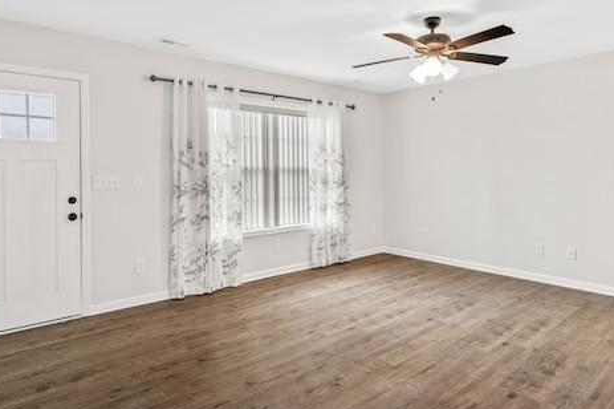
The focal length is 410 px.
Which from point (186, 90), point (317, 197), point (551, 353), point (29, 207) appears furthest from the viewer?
point (317, 197)

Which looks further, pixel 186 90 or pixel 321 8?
pixel 186 90

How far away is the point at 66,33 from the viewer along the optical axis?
3762 mm

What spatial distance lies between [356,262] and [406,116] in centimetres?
235

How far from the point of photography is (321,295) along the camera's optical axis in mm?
4553

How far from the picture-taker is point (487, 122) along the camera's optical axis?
523cm

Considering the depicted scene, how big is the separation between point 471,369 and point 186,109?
11.8 ft

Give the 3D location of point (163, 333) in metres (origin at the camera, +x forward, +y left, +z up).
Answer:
(3.57, 1.19, -1.07)

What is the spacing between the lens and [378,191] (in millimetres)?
6621

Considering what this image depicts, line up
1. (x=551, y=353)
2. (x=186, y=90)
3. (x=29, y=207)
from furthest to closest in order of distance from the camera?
(x=186, y=90), (x=29, y=207), (x=551, y=353)

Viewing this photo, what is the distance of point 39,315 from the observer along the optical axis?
3.78 meters

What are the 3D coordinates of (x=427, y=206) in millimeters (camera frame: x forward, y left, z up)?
(6045, -1794, -19)

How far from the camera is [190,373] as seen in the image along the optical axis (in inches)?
114

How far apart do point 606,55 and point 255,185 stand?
13.8ft

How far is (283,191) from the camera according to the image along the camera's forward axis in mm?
5544

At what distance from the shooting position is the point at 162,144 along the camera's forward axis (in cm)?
438

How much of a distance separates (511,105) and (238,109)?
132 inches

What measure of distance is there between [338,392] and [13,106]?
347 centimetres

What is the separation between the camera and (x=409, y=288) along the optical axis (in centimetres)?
472

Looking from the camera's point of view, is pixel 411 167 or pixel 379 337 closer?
pixel 379 337

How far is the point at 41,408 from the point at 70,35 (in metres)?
3.08

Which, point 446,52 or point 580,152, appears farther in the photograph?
point 580,152

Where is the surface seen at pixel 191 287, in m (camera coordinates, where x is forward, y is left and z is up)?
(4.58, 1.24, -0.88)
